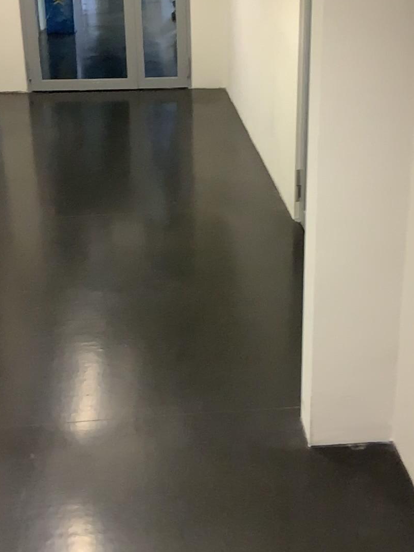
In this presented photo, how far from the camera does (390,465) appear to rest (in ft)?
8.11

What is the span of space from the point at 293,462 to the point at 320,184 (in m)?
0.85

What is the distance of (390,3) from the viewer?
201 cm

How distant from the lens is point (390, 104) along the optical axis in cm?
213

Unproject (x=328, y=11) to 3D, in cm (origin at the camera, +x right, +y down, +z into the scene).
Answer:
(31, -68, 204)

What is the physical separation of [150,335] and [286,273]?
78cm

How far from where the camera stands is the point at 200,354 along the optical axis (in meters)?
3.07

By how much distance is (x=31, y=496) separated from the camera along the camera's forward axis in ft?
7.78

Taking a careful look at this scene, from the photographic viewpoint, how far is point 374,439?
256 cm

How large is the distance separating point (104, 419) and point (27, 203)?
2.16 metres

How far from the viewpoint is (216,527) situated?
2.25m

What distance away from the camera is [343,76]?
2079 millimetres

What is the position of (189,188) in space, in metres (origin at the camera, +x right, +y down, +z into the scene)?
(-0.10, -0.51, 4.76)

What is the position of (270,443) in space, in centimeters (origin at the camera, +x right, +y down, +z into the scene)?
(20, 51, 258)

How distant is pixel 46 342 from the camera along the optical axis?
3.15 metres
